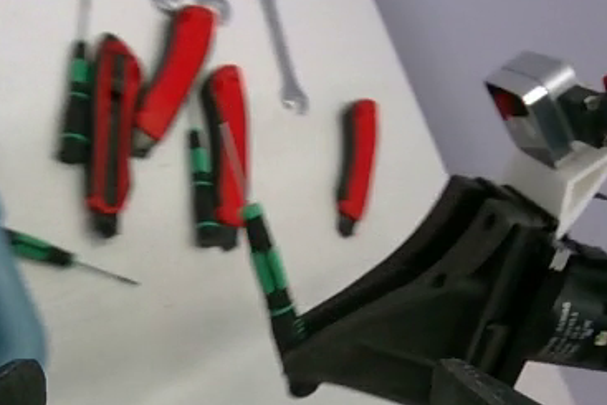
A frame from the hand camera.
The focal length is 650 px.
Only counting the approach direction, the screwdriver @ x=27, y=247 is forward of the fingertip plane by 0.186 m.
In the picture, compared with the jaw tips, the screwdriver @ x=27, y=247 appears higher.
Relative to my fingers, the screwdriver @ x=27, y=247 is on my left.
